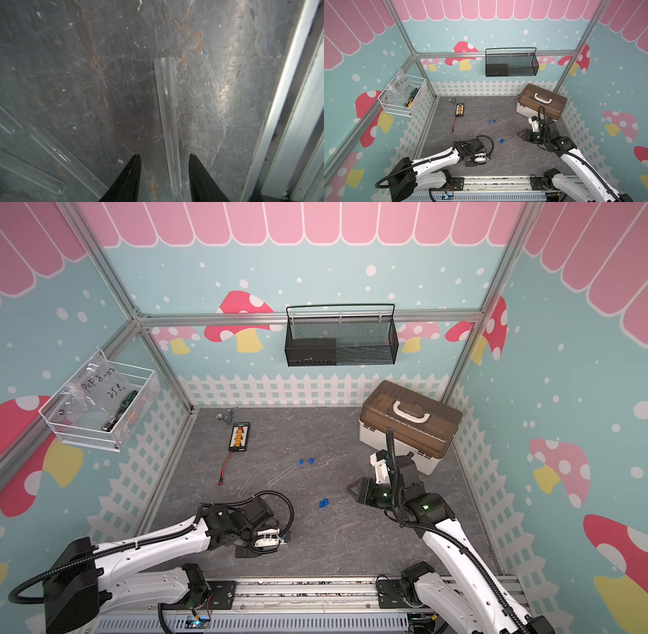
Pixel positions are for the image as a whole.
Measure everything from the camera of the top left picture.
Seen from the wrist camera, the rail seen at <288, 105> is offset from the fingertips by 11 cm right.
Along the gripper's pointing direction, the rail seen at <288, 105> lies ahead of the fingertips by 2 cm.
